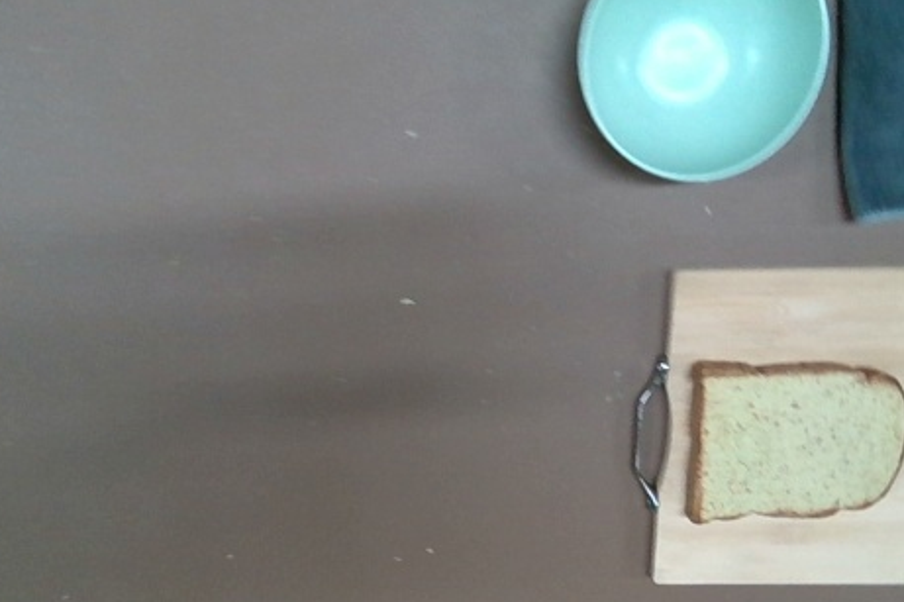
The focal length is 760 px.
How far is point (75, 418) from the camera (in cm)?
55.0
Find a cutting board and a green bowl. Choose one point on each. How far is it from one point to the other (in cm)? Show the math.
Cutting board: pixel (757, 316), depth ≈ 50.2 cm
Green bowl: pixel (704, 26), depth ≈ 44.2 cm
Difference in the image plane ≈ 17.2 cm
Depth difference = 50.2 − 44.2 = 6.0 cm
Straight-line distance = √(difference in the image plane² + depth difference²) = √(17.2² + 6.0²) = 18.2 cm
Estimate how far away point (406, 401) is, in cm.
53.8
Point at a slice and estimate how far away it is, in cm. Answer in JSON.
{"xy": [793, 440], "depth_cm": 52.8}
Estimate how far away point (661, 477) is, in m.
0.55
